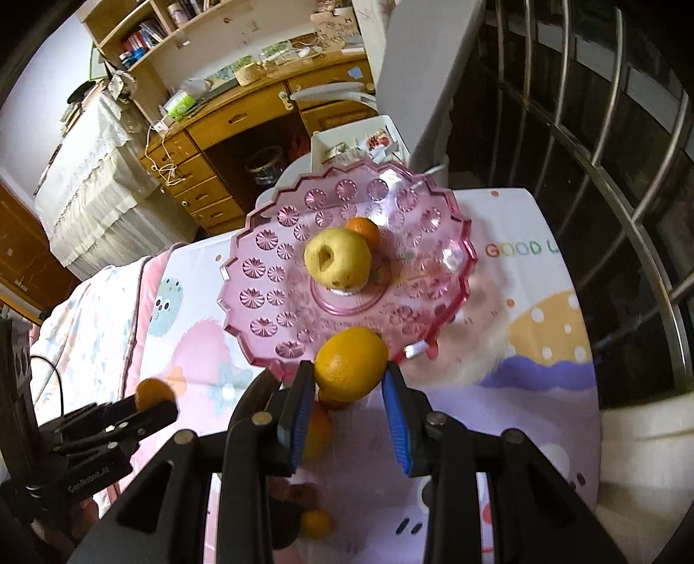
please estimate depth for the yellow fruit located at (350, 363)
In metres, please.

Along the camera's viewing axis, the yellow fruit located at (350, 363) is 0.108 metres out.

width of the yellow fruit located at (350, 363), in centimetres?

From the image, the width of the yellow fruit located at (350, 363) is estimated at 3.6 centimetres.

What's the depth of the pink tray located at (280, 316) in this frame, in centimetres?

The depth of the pink tray located at (280, 316) is 29.0 centimetres.

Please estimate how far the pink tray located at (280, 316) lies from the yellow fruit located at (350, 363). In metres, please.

The direct distance between the pink tray located at (280, 316) and the yellow fruit located at (350, 363) works out to 0.197 metres.

